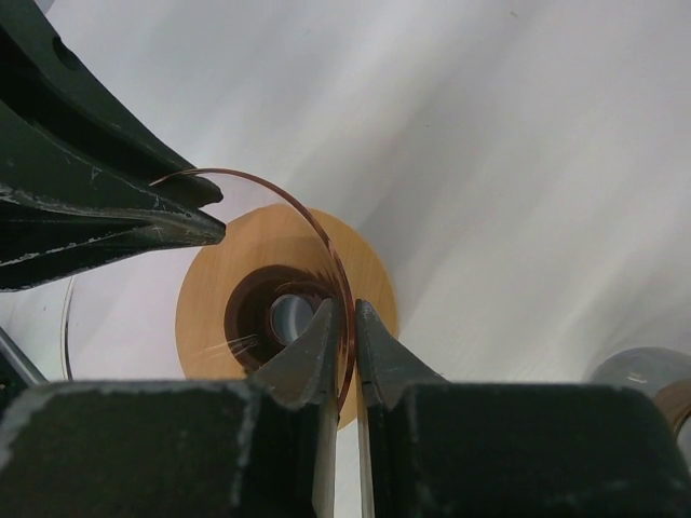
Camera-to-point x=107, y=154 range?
approx. 0.129m
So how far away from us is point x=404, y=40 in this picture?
approx. 0.361m
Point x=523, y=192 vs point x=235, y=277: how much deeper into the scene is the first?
approx. 0.099m
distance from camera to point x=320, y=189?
approx. 0.364m
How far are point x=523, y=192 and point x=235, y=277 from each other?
approx. 0.228m
